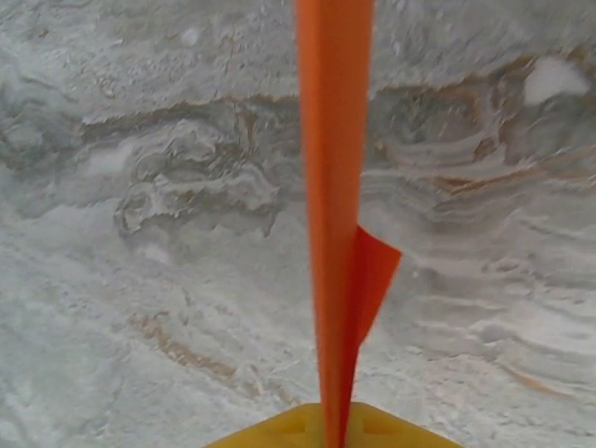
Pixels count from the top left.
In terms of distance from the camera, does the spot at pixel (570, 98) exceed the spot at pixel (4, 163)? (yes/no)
No.
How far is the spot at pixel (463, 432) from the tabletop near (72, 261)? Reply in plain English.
My estimate is 9.1 inches.
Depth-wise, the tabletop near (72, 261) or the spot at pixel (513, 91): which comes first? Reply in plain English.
the spot at pixel (513, 91)
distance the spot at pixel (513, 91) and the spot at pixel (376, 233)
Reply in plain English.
I get 3.0 inches.
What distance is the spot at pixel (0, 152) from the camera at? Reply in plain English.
It's about 13.1 inches away.
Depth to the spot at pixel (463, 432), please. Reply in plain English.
Estimated at 7.2 inches.
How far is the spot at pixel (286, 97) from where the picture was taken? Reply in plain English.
About 9.2 inches from the camera.
